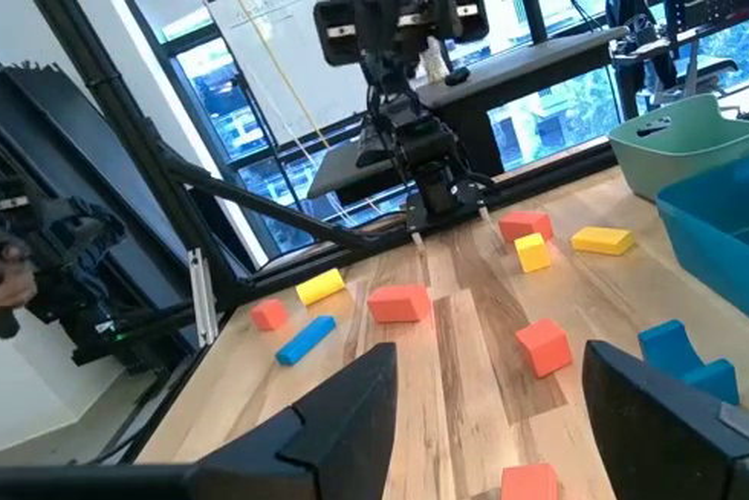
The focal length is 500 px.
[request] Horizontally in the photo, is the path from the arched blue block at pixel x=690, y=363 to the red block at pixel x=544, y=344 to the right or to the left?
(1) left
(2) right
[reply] 1
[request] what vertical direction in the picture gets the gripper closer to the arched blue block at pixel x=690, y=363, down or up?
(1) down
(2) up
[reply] 1
